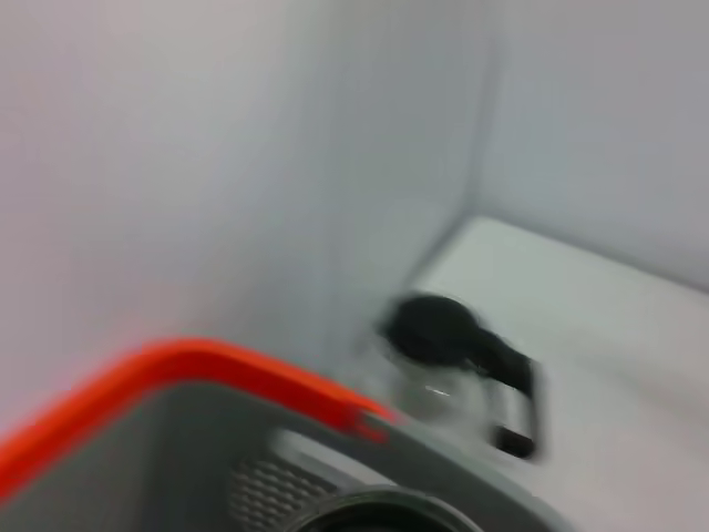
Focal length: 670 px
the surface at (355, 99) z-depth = 19 inches
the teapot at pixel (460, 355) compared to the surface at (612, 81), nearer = the teapot at pixel (460, 355)
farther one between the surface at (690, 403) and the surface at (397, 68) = the surface at (690, 403)
